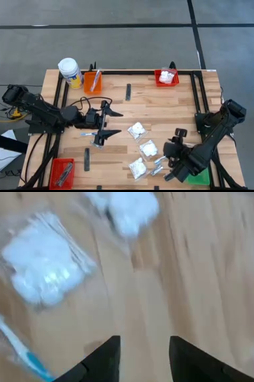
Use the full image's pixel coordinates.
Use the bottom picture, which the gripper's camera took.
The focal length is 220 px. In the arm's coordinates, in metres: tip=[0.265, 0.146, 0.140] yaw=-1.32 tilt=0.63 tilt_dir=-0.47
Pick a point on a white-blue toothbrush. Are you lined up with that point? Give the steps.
White-blue toothbrush: at (12, 343)
Spot straight below the gripper: (76, 335)
Gap right in the image ≈ -0.065 m
Gap up in the image ≈ -0.007 m
Image right, in the arm's axes = (cos(yaw), sin(yaw)) = (cos(-1.32), sin(-1.32)) = (0.248, -0.969)
Image up, in the arm's axes = (-sin(yaw), cos(yaw)) = (0.969, 0.248)
Move = gap right * image right + gap up * image up = -0.065 * (0.248, -0.969) + (-0.007) * (0.969, 0.248) = (-0.023, 0.061) m
New position = tip + move = (0.265, 0.146) + (-0.023, 0.061) = (0.242, 0.207) m
Distance to move = sqrt((-0.023)^2 + 0.061^2) = 0.065 m
Lined up (within 0.02 m)? 0.065 >= 0.02, so no
